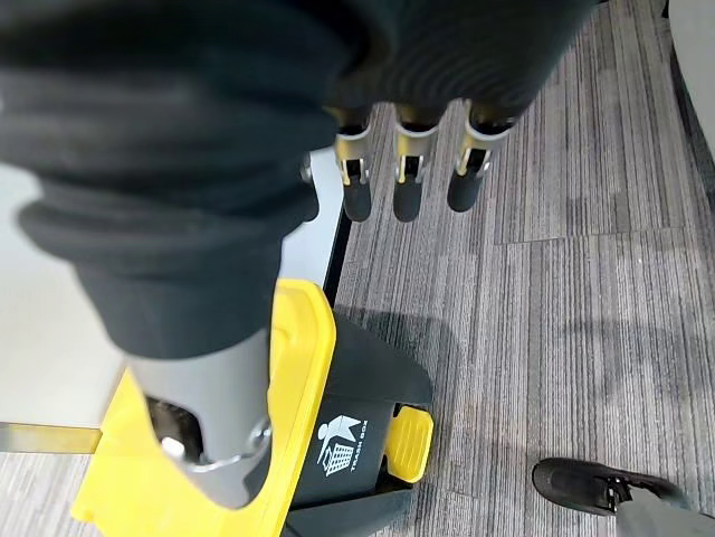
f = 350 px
How far do you reckon the point at (x=503, y=418) is from the point at (x=482, y=301), in cm?
=> 20.7
Depth to the point at (x=498, y=464), please. Use cm.
=> 56.3
Estimate depth: the point at (x=517, y=82). Use cm.
=> 8.2
So how far away from us is the point at (x=503, y=418) in this picture, in cm?
=> 58.3
Which is the far one, the point at (x=601, y=341) or the point at (x=482, y=301)?
=> point at (x=482, y=301)
From the camera's point of view, which is nearer: the point at (x=502, y=130) or the point at (x=124, y=407)?
=> point at (x=502, y=130)
How distant is the point at (x=498, y=464) from the point at (x=517, y=82), in cm?
=> 62.0
